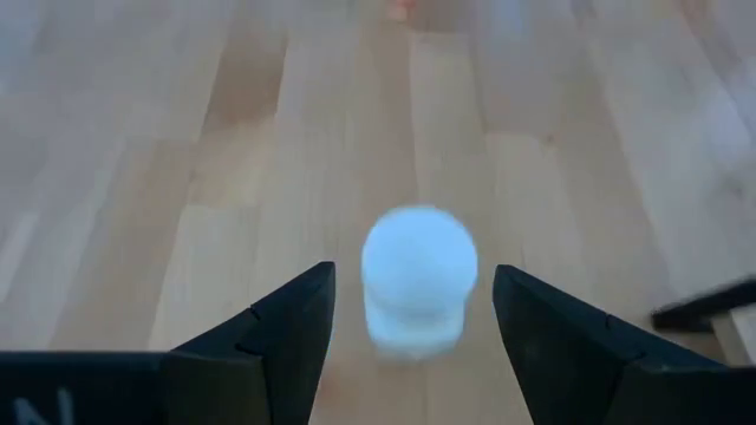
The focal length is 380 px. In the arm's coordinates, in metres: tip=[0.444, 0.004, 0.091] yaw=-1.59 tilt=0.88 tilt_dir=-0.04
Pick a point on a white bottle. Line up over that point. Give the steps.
White bottle: pixel (418, 279)
Spot straight below the gripper: (413, 294)
Gap right in the image ≈ 0.002 m
Gap up in the image ≈ 0.005 m
Image right, in the arm's axes = (cos(yaw), sin(yaw)) = (cos(-1.59), sin(-1.59)) = (-0.019, -1.000)
Image up, in the arm's axes = (-sin(yaw), cos(yaw)) = (1.000, -0.019)
Move = gap right × image right + gap up × image up = 0.002 × (-0.019, -1.000) + 0.005 × (1.000, -0.019) = (0.005, -0.002) m
Goal = tip + move = (0.444, 0.004) + (0.005, -0.002) = (0.449, 0.002) m
Length of the move = √(0.005² + (-0.002)²) = 0.005 m
Lined up already (within 0.02 m)? 0.005 < 0.02, so yes
